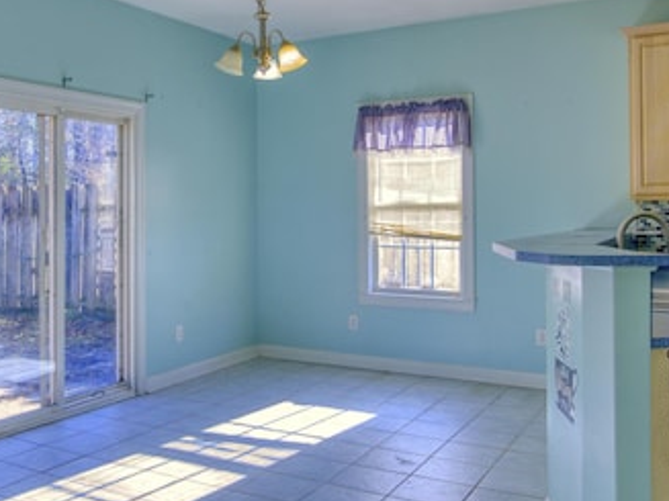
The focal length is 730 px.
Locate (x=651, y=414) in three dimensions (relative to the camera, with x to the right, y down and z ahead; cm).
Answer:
(101, 52, 263)

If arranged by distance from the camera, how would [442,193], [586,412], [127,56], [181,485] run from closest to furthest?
1. [586,412]
2. [181,485]
3. [127,56]
4. [442,193]

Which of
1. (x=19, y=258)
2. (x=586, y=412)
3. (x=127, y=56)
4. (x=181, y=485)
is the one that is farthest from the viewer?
(x=127, y=56)

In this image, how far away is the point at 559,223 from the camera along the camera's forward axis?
556 cm

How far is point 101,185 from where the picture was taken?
16.1 ft

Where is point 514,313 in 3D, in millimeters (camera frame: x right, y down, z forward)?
(1291, 454, 5728)

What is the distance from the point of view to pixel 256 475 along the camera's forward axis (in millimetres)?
3764

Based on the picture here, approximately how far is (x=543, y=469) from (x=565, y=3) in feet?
10.7

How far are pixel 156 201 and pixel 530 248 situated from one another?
128 inches

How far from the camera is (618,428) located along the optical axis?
101 inches

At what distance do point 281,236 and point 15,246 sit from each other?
271cm

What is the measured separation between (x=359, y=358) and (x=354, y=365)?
6cm

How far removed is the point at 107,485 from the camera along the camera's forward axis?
11.5ft

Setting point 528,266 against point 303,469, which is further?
point 528,266

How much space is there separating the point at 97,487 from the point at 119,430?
0.91 m

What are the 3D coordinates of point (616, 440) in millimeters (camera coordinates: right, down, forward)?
(881, 600, 2567)

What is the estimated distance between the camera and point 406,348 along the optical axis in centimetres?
609

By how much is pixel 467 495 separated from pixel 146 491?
4.93 ft

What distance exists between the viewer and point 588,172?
5476 millimetres

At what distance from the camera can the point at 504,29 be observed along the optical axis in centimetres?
562

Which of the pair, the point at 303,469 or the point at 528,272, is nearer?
the point at 303,469

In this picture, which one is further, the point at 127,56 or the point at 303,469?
the point at 127,56

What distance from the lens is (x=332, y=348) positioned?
6341 millimetres
